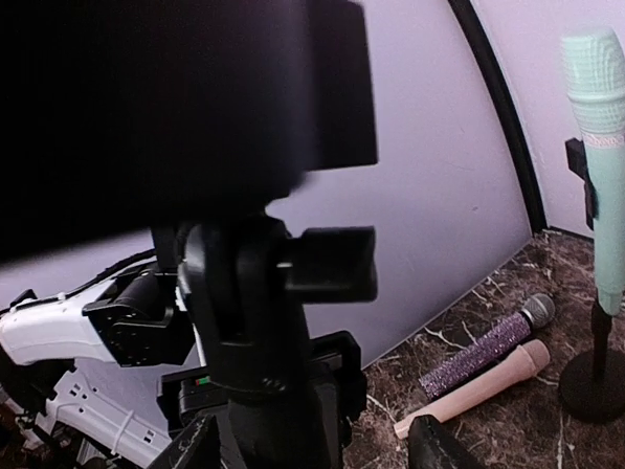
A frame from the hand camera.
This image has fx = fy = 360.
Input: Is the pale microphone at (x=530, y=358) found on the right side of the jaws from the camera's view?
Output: Yes.
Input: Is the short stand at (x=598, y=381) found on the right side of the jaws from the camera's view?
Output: Yes.
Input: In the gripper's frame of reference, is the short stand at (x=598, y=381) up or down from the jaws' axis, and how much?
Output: Shift 19.6 centimeters down.
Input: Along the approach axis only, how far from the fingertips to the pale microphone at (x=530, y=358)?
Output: It's 23.4 centimeters.
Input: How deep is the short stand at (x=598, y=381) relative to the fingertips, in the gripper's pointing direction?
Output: Still 16.4 centimeters.
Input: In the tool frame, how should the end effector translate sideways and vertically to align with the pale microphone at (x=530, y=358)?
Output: It's 28.0 centimeters right and 20.6 centimeters down.
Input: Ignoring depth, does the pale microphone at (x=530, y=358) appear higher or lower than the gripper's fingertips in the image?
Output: The pale microphone at (x=530, y=358) is higher in the image.
